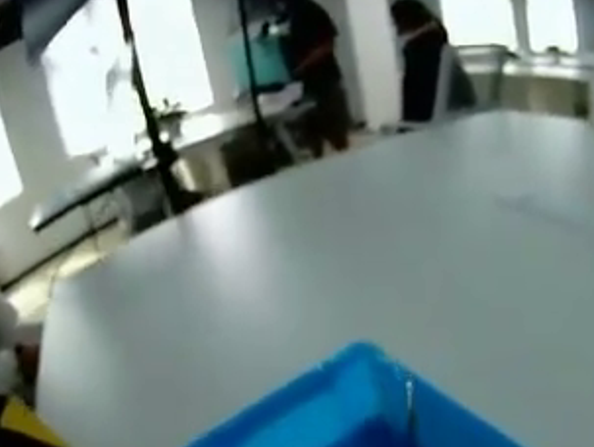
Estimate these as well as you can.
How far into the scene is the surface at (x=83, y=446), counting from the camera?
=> approximately 27.2 cm
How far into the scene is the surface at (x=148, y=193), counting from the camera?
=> approximately 222.9 cm
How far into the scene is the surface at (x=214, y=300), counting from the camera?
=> approximately 42.4 cm
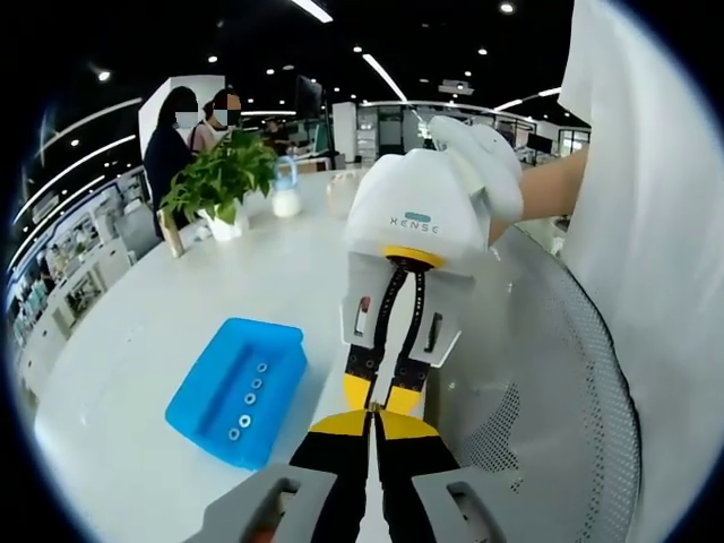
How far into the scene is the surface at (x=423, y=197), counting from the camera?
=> approximately 8.9 cm
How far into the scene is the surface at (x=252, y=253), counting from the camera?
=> approximately 54.5 cm
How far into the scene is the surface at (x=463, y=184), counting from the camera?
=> approximately 8.9 cm
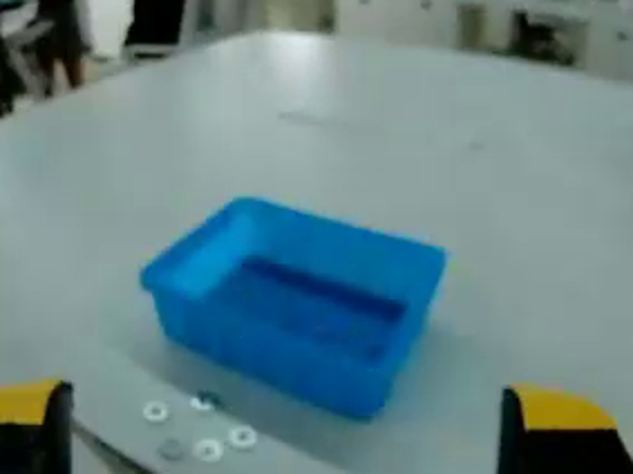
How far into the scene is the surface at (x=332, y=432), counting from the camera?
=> approximately 23.8 cm
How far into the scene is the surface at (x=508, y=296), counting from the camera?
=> approximately 33.4 cm
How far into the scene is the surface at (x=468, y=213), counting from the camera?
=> approximately 42.5 cm
